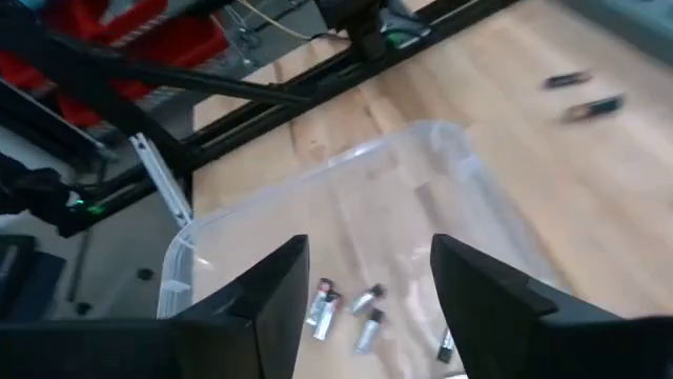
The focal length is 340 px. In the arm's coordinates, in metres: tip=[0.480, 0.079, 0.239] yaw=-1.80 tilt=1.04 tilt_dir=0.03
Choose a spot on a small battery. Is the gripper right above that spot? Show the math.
Small battery: at (332, 300)
Going straight down, the gripper lands at: (469, 366)
Gap right in the image ~ -0.129 m
Gap up in the image ~ 0.073 m
Image right, in the arm's axes = (cos(yaw), sin(yaw)) = (cos(-1.80), sin(-1.80)) = (-0.227, -0.974)
Image up, in the arm's axes = (-sin(yaw), cos(yaw)) = (0.974, -0.227)
Move = gap right * image right + gap up * image up = -0.129 * (-0.227, -0.974) + 0.073 * (0.974, -0.227) = (0.100, 0.109) m
Target = tip + move = (0.480, 0.079) + (0.100, 0.109) = (0.580, 0.188) m
Distance to move = sqrt(0.100**2 + 0.109**2) = 0.148 m
Lined up (within 0.02 m)? 0.148 >= 0.02, so no
